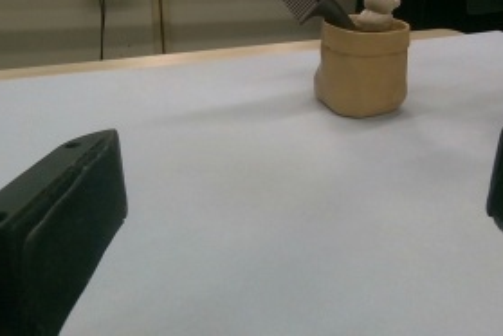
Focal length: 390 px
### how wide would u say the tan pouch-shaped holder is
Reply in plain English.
7.7 centimetres wide.

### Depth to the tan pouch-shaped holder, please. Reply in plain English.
It's 33.2 centimetres away.

